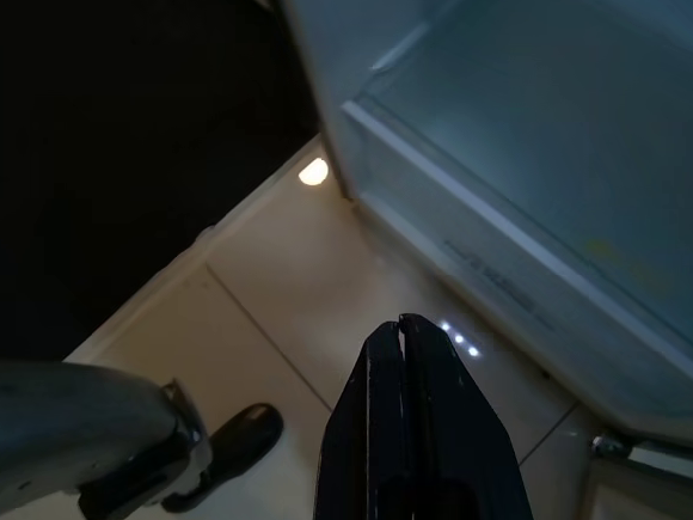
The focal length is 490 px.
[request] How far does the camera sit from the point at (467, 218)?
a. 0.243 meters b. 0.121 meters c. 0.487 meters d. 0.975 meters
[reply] c.
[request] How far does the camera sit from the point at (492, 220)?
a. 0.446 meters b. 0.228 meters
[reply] a.
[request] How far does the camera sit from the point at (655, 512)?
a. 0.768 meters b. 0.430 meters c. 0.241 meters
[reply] b.
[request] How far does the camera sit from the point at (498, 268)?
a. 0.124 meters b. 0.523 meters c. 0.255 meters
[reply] b.
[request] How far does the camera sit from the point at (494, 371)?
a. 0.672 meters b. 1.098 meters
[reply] a.
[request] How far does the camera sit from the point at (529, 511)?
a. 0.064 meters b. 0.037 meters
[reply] a.
